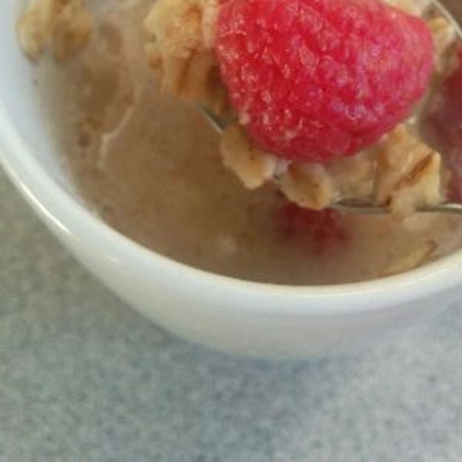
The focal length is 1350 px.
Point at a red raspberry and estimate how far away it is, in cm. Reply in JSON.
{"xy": [318, 62], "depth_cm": 13.7}
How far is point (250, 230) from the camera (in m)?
0.163
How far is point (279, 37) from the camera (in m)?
0.138
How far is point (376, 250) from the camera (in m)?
0.162
